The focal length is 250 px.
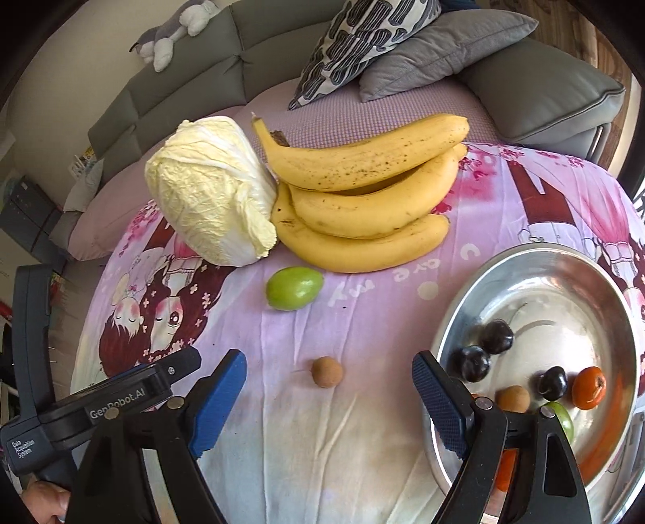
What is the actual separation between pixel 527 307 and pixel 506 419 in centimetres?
16.1

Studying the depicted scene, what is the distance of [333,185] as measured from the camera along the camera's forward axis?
0.186 metres

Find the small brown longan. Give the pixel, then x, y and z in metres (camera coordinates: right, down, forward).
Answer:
(327,372), at (0.001, 0.069, 0.186)

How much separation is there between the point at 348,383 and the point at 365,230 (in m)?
0.126

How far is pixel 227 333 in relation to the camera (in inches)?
9.62

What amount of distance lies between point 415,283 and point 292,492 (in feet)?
0.709

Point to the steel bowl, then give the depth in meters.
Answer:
[476,298], 0.166 meters

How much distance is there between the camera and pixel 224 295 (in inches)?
10.64

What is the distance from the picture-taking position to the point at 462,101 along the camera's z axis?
0.314 m

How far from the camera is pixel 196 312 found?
27.3 cm

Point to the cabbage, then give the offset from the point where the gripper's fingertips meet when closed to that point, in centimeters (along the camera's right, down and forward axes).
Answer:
[210, 190], offset (-8.7, -10.6, 2.9)

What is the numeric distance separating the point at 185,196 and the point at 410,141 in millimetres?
176

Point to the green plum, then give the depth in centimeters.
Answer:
(294,287), 21.5 centimeters

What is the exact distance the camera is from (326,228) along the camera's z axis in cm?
20.2

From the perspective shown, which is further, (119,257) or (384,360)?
(119,257)

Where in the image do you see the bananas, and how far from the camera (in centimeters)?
(363,206), 19.2 centimeters

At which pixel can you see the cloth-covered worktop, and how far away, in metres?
[363,435], 0.167 metres

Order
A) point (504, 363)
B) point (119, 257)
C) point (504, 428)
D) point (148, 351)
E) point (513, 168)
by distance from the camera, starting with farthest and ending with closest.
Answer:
point (119, 257) > point (148, 351) > point (513, 168) > point (504, 363) > point (504, 428)

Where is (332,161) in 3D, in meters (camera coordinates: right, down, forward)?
(0.004, -0.095, 0.174)

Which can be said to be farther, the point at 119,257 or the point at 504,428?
the point at 119,257

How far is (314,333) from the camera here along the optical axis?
22.0 cm

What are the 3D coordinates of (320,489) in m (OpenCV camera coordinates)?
(-0.005, 0.168, 0.152)

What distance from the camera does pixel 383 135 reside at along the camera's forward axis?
168 mm
